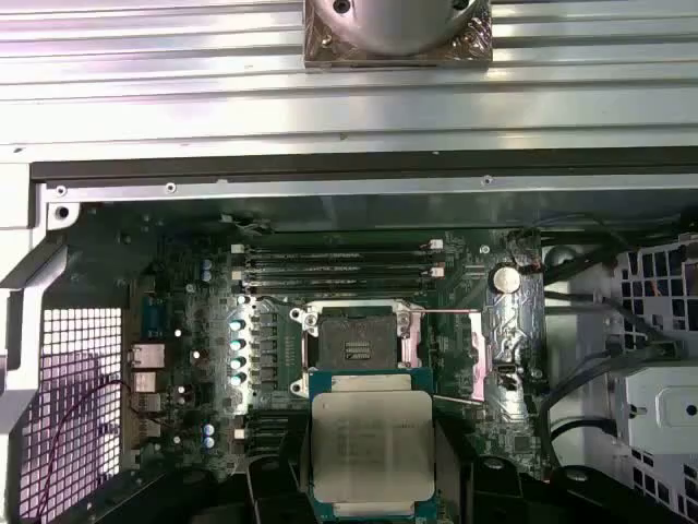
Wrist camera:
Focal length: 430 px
How far does the cpu at 373,448 sit from the spot at 600,421?
10.2 in
which of the cpu at 373,448 and the spot at 214,354 does the camera see from farther away
the spot at 214,354
Depth reading at the spot at 520,204?
10.2 in
How far away from the viewer does the spot at 500,176 sit?
7.4 in
Which object has the greater depth, the spot at 600,421 or the spot at 366,456?
the spot at 600,421
